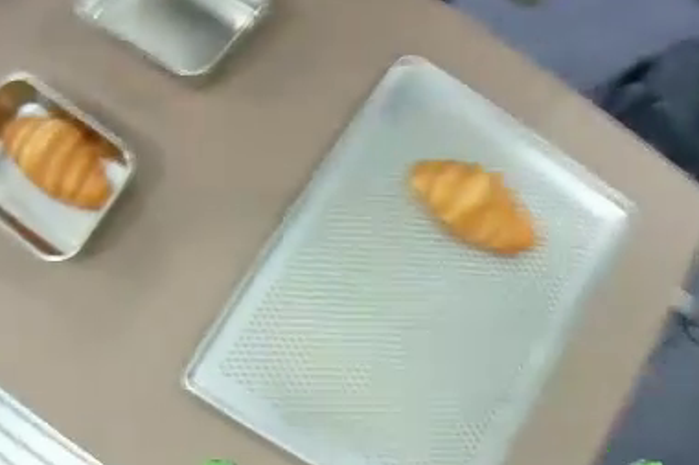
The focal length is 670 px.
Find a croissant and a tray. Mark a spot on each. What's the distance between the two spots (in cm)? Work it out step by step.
Croissant: pixel (469, 197), depth ≈ 62.9 cm
Tray: pixel (387, 350), depth ≈ 64.3 cm
Difference in the image plane ≈ 16.6 cm
Depth difference = 64.3 - 62.9 = 1.4 cm
Distance = sqrt(difference in the image plane^2 + depth difference^2) = sqrt(16.6^2 + 1.4^2) = 16.7 cm
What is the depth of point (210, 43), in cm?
64.2
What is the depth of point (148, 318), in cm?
59.7
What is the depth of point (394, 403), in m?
0.638
